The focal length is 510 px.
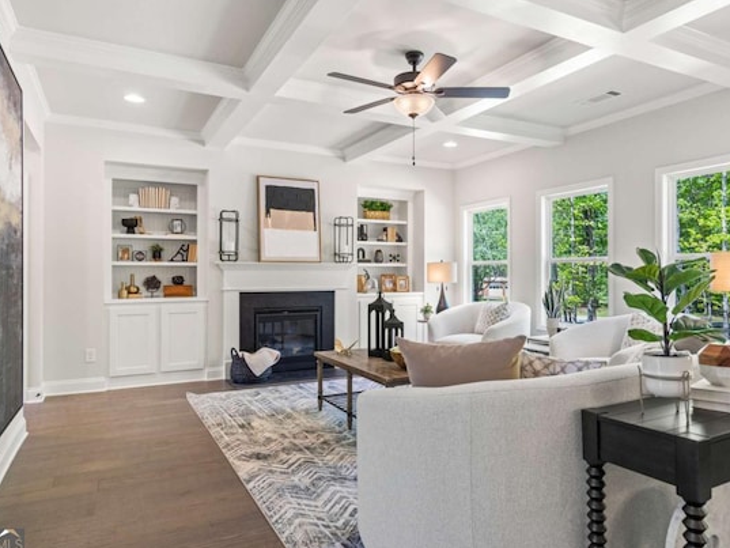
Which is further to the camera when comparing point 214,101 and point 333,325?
point 333,325

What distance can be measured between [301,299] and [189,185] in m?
1.91

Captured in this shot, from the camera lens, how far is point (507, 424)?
5.27 ft

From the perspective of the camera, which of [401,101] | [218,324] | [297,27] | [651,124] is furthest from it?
[218,324]

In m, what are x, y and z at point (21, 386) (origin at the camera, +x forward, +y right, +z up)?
(3.57, -2.38, -0.78)

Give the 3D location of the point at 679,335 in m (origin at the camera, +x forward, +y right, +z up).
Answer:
(1.72, 1.07, -0.21)

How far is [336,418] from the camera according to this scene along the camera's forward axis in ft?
13.6

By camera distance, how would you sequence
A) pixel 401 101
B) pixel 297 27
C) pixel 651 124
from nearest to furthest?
pixel 297 27
pixel 401 101
pixel 651 124

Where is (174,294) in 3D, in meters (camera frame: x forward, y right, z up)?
(5.88, -2.18, -0.23)

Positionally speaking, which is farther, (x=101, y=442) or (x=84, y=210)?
(x=84, y=210)

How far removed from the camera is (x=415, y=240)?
7.45 m

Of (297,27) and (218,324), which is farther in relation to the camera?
(218,324)

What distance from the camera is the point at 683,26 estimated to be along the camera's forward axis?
3.14m

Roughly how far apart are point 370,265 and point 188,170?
2.75 metres

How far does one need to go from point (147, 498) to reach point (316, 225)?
4.05 metres

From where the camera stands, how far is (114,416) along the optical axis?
14.2 ft

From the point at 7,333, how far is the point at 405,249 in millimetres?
5323

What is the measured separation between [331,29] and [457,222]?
15.8 ft

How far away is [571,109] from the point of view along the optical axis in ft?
15.9

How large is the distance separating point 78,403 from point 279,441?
2.36 metres

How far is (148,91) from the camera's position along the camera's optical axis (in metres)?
4.41

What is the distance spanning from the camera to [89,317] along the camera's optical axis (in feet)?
17.3

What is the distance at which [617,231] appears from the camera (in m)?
5.01
